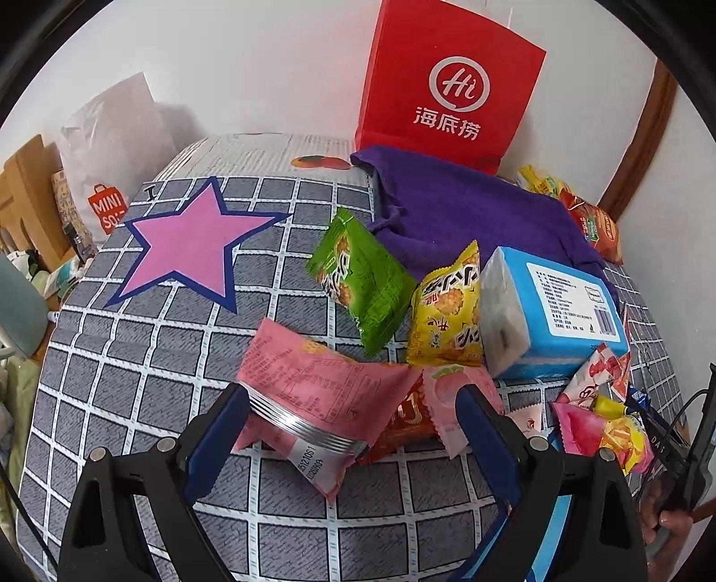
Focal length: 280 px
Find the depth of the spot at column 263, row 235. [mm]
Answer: Maybe 233 millimeters.
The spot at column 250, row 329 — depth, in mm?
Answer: That's 177 millimeters.
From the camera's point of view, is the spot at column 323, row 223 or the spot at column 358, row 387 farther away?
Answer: The spot at column 323, row 223.
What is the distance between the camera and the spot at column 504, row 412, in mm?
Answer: I'd say 155 millimeters.
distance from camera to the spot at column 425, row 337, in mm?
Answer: Estimated at 159 millimeters.
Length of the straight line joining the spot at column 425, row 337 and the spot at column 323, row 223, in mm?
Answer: About 154 millimeters.
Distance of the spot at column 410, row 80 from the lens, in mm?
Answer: About 251 millimeters.
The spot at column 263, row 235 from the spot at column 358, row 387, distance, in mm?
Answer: About 171 millimeters apart.
